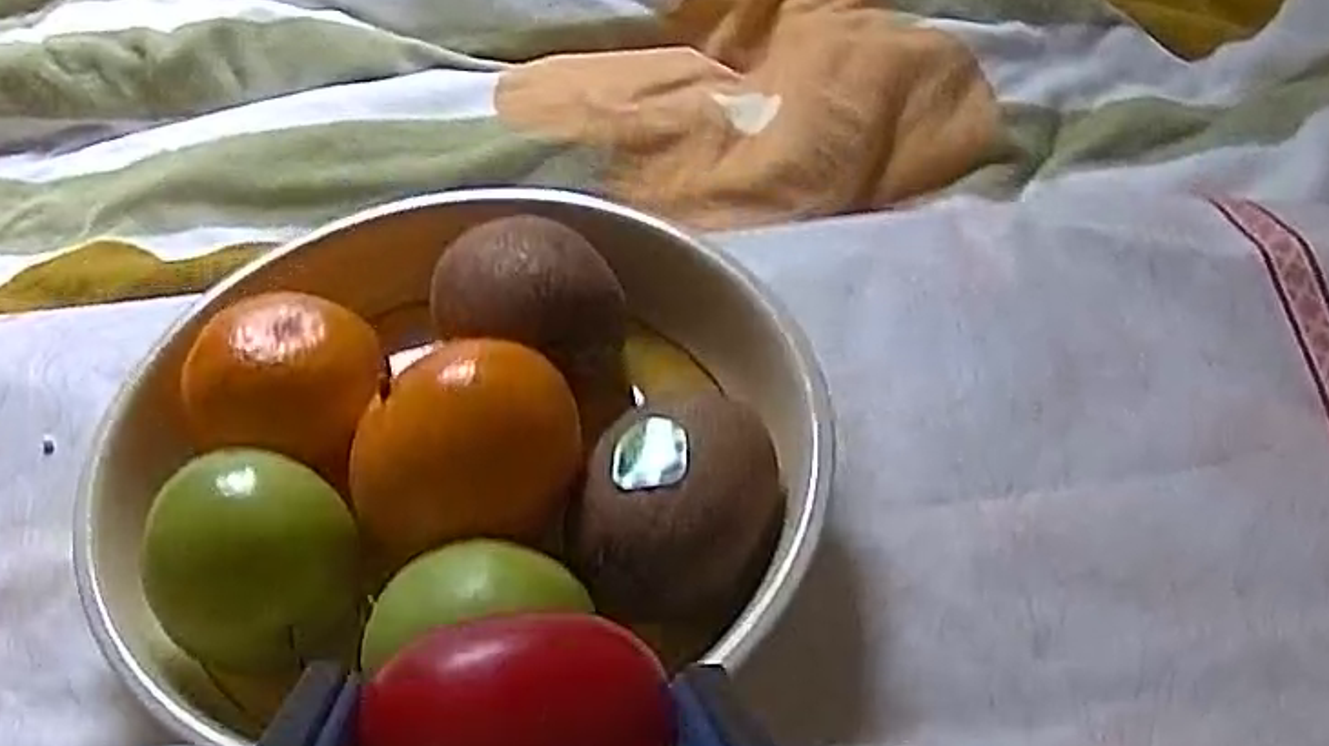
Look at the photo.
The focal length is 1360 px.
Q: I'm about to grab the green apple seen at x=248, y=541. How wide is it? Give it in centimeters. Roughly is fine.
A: 5 cm
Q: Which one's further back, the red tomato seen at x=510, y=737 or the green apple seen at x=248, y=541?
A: the green apple
